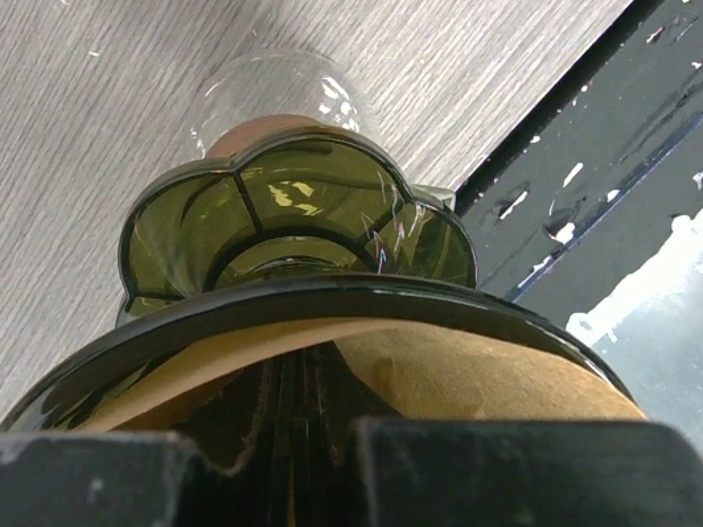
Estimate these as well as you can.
* **the surface at x=242, y=390 vs the surface at x=644, y=211 nearer:** the surface at x=242, y=390
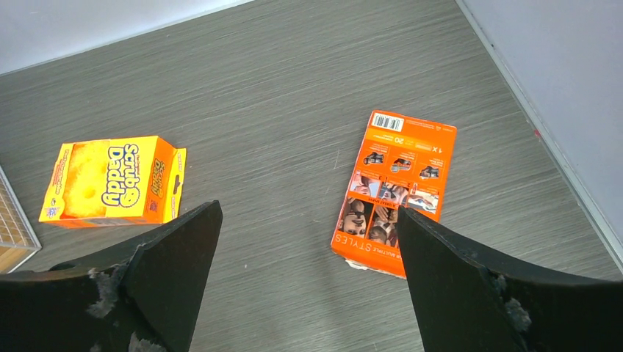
* **the surface at x=331, y=59 vs the surface at x=114, y=182 nearer:** the surface at x=114, y=182
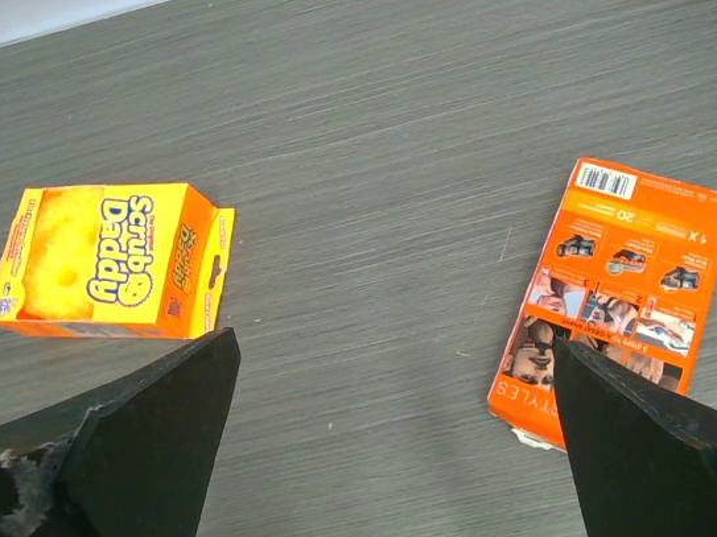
* **the surface at x=155, y=255 vs the surface at x=556, y=429 nearer:** the surface at x=556, y=429
